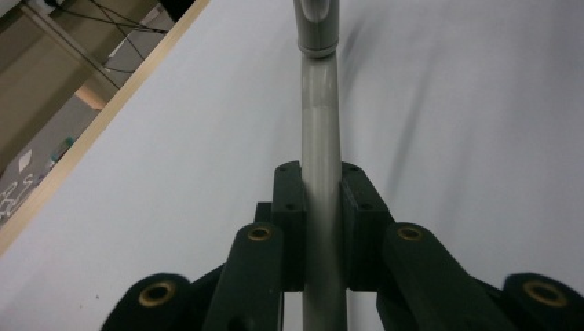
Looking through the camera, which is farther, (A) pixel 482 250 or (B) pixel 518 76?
(B) pixel 518 76

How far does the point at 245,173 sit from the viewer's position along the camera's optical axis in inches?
9.95

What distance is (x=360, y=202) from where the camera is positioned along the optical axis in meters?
0.080

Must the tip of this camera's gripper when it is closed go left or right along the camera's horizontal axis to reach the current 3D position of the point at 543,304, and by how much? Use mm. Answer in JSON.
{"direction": "right", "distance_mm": 35}

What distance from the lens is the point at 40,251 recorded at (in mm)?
297

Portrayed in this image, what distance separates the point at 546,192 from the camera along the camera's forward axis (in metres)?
0.163

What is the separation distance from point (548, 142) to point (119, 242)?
329 millimetres

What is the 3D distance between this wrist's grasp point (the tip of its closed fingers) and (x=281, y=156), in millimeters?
137

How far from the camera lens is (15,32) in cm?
121.7

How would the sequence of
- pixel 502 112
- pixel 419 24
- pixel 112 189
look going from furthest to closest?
1. pixel 112 189
2. pixel 419 24
3. pixel 502 112

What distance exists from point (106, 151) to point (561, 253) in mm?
415

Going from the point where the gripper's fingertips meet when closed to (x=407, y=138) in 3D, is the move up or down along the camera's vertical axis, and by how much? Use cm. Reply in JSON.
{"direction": "up", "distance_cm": 2.7}

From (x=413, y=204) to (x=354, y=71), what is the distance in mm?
142

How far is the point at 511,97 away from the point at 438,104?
45 mm

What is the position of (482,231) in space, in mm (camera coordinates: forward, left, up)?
(164, -105, -36)

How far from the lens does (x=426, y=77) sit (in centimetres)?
23.7

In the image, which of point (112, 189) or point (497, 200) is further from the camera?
point (112, 189)

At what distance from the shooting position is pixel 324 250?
8.5cm

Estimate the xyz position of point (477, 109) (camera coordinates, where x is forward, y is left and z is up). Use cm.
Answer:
(20.6, -12.8, 3.9)

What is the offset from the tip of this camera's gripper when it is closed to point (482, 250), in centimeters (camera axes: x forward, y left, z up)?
(4.5, -9.2, -3.8)

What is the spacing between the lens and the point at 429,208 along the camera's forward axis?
0.593ft

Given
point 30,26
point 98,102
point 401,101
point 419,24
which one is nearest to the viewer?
point 401,101

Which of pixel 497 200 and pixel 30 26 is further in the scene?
pixel 30 26

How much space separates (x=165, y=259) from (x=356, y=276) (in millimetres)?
199

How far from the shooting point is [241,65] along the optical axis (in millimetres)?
347

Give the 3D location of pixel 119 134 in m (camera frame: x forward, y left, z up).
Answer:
(0.365, 0.213, 0.038)

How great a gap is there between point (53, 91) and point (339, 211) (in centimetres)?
173.0
